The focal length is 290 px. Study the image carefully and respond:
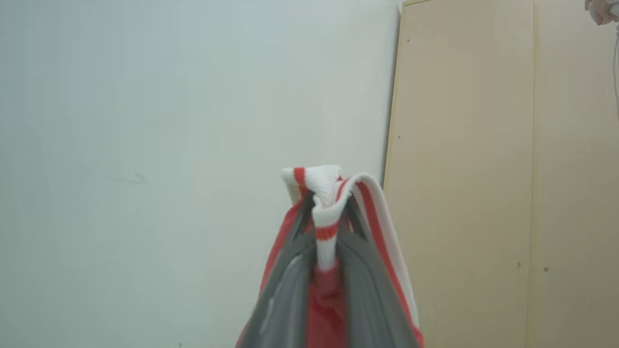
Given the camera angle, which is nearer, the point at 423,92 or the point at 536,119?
the point at 536,119

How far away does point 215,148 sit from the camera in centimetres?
46.8

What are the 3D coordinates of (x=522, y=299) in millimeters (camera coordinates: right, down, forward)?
(487, 287, 600)

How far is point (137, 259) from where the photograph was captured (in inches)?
14.91

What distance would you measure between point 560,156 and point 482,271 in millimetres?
329

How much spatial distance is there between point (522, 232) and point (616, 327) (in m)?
0.25

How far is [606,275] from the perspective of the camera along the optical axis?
1.733ft

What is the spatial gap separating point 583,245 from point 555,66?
44.2cm

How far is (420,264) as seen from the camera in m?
0.73

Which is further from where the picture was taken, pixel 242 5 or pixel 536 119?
pixel 536 119

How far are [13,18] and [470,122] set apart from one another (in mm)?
875

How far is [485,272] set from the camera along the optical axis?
0.65 metres

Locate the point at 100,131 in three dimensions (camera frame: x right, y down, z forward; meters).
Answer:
(-0.253, -0.052, 0.349)

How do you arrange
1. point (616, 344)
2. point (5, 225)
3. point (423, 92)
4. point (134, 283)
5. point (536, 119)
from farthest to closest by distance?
point (423, 92) → point (536, 119) → point (616, 344) → point (134, 283) → point (5, 225)

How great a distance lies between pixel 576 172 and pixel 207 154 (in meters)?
0.79

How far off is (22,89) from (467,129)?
33.85 inches

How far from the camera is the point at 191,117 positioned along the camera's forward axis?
1.429 ft

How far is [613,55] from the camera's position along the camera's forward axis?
60.9cm

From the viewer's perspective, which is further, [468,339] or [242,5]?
[468,339]

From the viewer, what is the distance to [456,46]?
0.82 m

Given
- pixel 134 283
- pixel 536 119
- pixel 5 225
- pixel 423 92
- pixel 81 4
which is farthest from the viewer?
pixel 423 92

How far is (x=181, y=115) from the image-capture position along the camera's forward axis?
425 mm

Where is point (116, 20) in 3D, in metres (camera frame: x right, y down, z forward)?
(-0.238, -0.190, 0.358)
